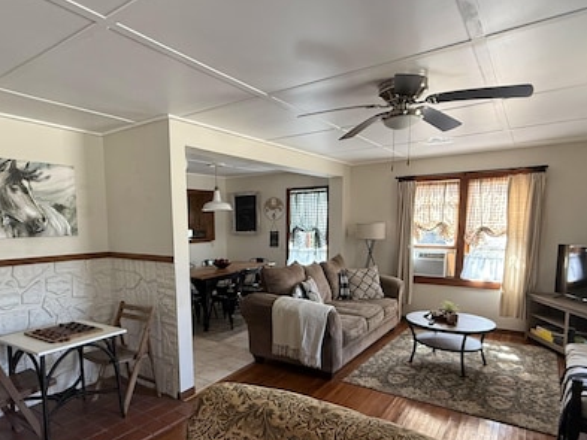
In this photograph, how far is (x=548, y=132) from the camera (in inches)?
175

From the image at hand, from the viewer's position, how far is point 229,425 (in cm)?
112

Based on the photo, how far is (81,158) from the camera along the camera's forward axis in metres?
3.29

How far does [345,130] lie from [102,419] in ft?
10.9

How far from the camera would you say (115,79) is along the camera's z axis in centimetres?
219

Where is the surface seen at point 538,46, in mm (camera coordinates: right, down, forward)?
(1155, -813, 2185)

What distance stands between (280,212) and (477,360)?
4.07 m

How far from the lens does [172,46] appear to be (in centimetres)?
186

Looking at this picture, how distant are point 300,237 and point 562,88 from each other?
4.54 metres

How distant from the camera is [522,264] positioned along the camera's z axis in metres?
5.07

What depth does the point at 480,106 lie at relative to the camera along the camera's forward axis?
327 centimetres

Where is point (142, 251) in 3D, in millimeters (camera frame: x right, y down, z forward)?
(-1357, 287, 3206)

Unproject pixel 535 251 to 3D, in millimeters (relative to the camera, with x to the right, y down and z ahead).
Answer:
(2834, 436, 5049)

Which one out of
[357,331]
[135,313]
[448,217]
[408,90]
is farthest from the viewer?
[448,217]

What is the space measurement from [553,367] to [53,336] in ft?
15.2

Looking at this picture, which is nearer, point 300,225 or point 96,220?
point 96,220

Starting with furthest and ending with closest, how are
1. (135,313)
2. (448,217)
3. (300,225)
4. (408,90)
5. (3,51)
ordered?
(300,225) > (448,217) > (135,313) > (408,90) > (3,51)

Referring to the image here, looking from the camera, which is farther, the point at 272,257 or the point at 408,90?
the point at 272,257

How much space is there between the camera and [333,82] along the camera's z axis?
8.21 feet

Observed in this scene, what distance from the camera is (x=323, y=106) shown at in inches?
119

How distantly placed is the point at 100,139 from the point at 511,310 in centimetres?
517

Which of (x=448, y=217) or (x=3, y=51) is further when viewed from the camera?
(x=448, y=217)

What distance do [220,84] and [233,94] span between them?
21cm
